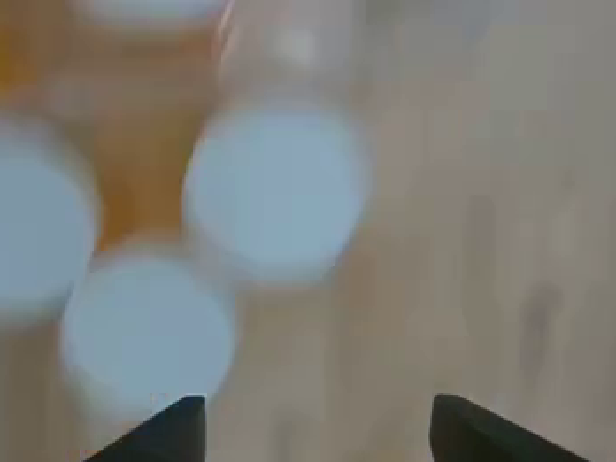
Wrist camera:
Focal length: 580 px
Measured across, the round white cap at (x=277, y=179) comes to 1.8 in.
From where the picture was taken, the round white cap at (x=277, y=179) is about 5.6 in away.
